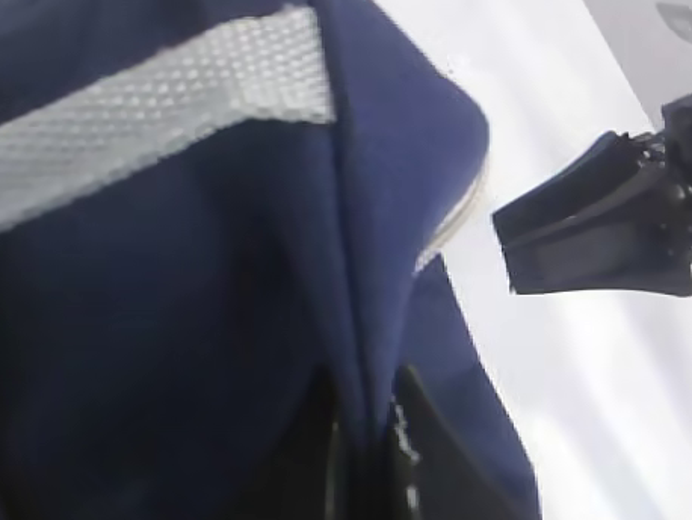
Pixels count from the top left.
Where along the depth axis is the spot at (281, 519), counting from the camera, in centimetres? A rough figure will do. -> Estimated at 8 cm.
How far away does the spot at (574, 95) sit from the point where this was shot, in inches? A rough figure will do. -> 32 in or so.
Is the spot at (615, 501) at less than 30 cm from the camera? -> no
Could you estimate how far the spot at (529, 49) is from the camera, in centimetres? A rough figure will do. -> 77 cm.
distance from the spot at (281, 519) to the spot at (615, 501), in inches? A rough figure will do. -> Close to 22 in.
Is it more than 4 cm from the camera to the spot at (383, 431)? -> yes
